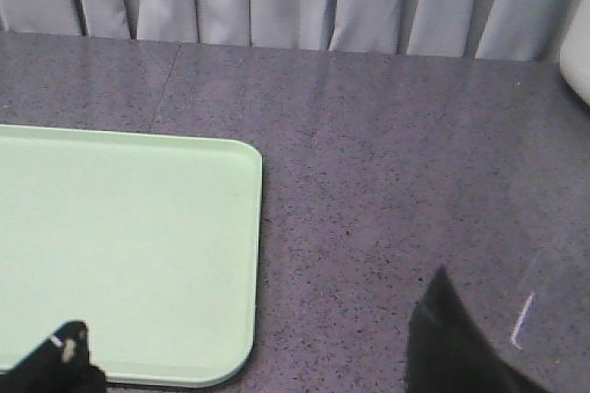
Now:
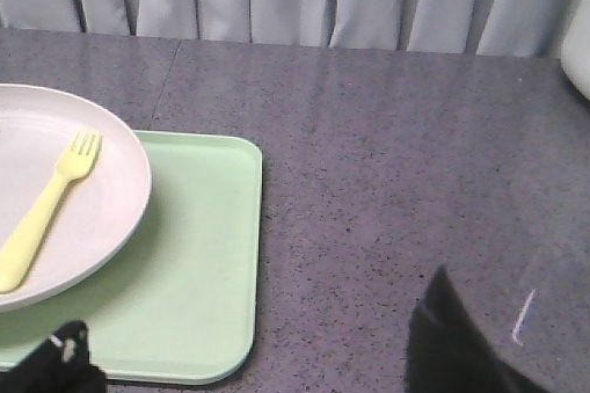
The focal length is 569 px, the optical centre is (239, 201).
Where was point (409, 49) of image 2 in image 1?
[408, 52]
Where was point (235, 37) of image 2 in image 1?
[235, 41]
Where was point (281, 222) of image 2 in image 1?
[280, 225]
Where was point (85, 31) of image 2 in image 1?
[85, 35]
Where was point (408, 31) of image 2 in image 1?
[407, 35]
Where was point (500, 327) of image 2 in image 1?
[498, 330]
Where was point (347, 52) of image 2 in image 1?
[346, 56]
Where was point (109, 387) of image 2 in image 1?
[109, 390]
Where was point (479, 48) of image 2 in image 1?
[477, 51]
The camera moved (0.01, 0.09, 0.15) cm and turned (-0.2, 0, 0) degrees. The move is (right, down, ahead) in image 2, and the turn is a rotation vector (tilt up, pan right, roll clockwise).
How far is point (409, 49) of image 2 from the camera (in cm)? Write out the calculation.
Same point in image 1: (408, 52)
Lens distortion: small
Corrected for the turn = (408, 52) rotated by (0.2, 0, 0) degrees = (408, 50)
Parallax in x = 408 - 409 = -1 px, too small to triangulate
Depth ≈ 71.2 cm
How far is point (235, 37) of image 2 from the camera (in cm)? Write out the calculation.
Same point in image 1: (235, 41)
Lens distortion: small
Corrected for the turn = (235, 41) rotated by (0.2, 0, 0) degrees = (235, 39)
Parallax in y = 39 - 37 = 2 px, too small to triangulate
Depth ≈ 72.1 cm
